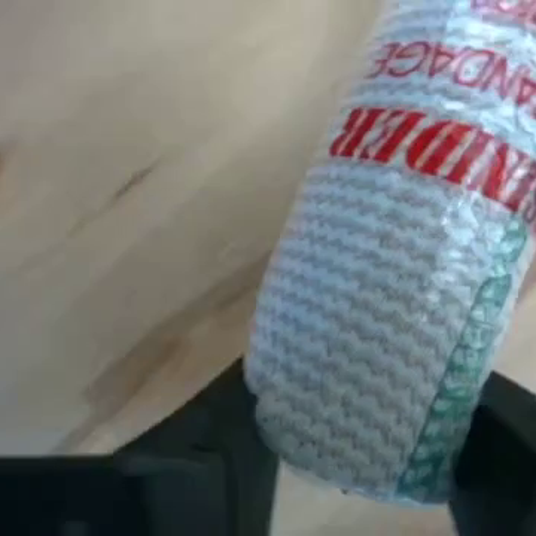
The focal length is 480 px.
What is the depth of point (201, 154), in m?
0.136
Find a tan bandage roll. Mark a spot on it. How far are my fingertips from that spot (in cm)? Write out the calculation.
Where the fingertips would meet: pixel (352, 356), depth: about 11.0 cm
Tan bandage roll: pixel (423, 253), depth: about 7.0 cm
Forward = object depth - fingertip depth = 7.0 - 11.0 = -4.0 cm
Right of the fingertips: about 0.7 cm
Down from the fingertips: about -2.2 cm
Straight-line distance = sqrt(forward^2 + right^2 + down^2) = sqrt((-4.0)^2 + 0.7^2 + (-2.2)^2) = 4.6 cm
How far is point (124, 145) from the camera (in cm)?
13.4
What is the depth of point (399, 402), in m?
0.070
